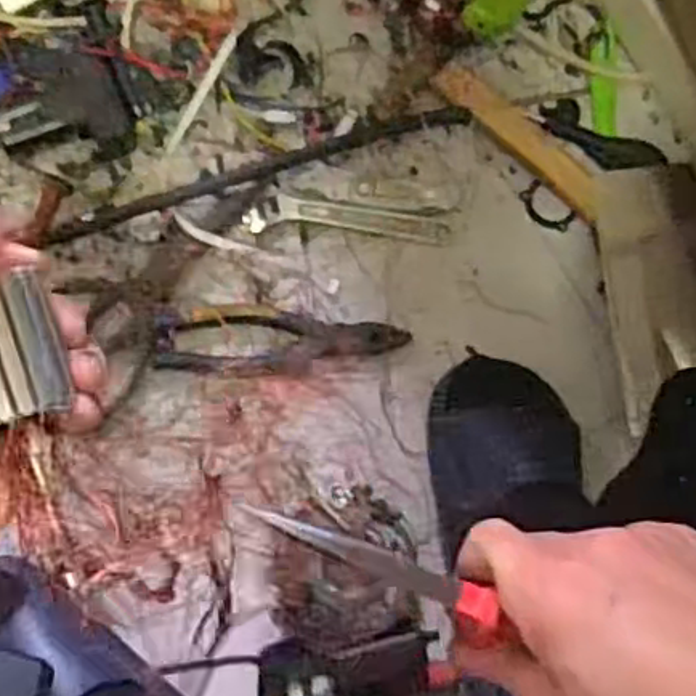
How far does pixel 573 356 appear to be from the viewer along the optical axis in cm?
78.5

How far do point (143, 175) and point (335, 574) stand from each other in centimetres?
35.1

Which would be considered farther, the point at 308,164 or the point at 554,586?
the point at 308,164

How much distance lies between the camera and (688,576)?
1.103 feet

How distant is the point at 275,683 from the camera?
741mm

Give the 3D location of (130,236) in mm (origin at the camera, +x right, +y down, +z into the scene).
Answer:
(-176, -90, 780)

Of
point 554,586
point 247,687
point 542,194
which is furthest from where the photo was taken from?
point 542,194

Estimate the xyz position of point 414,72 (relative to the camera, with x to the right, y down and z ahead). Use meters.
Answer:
(0.054, -0.227, 0.815)

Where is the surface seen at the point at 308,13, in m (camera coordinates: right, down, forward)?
(-0.034, -0.285, 0.833)

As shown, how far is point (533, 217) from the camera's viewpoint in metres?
0.820

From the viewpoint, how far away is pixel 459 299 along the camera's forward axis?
0.805 m

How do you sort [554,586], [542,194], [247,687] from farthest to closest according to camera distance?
[542,194], [247,687], [554,586]

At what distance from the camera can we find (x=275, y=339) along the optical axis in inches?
30.75

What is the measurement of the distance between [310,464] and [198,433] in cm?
9.1

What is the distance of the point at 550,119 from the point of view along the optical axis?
2.692 ft

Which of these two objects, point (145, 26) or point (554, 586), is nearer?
point (554, 586)

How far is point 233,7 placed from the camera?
2.601ft

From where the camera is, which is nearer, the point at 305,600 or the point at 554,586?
the point at 554,586

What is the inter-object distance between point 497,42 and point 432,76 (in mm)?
65

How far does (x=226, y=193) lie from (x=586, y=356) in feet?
1.025

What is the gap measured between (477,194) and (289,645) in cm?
38.6

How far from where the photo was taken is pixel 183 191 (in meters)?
0.786

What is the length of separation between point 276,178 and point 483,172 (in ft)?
0.556
